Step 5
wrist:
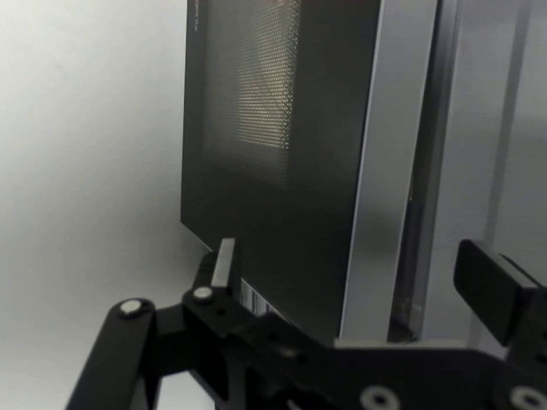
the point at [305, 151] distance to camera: 18.7cm
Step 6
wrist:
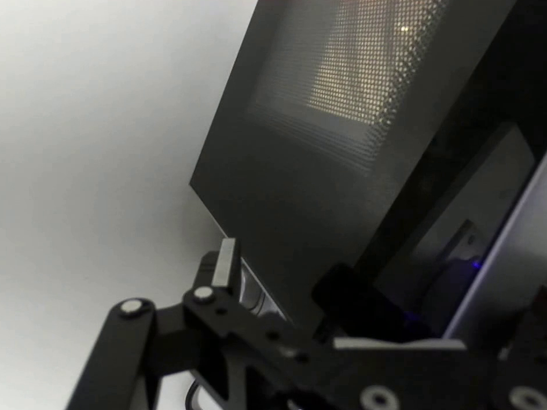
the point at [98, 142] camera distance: 28.5cm
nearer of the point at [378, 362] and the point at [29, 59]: The point at [378, 362]
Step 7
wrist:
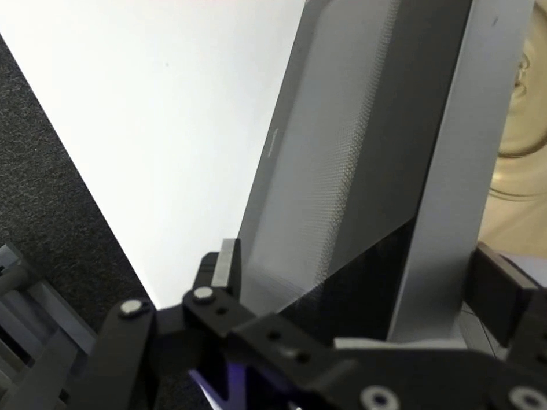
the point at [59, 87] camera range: 32.9cm
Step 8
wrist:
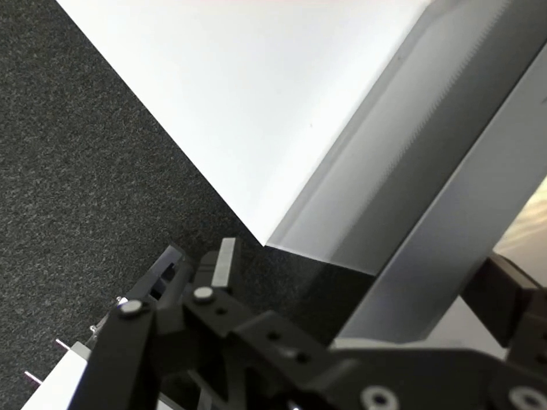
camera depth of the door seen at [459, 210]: 13.8cm
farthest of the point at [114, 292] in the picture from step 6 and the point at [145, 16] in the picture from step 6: The point at [114, 292] in the picture from step 6
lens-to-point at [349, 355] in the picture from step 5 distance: 8.5cm
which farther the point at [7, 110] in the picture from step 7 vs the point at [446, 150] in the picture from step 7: The point at [7, 110] in the picture from step 7
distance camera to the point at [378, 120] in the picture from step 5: 15.0cm
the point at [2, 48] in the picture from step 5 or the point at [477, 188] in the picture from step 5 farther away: The point at [2, 48] in the picture from step 5
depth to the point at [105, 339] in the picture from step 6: 9.6cm
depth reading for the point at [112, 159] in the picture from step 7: 34.3cm
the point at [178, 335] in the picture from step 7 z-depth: 10.9cm
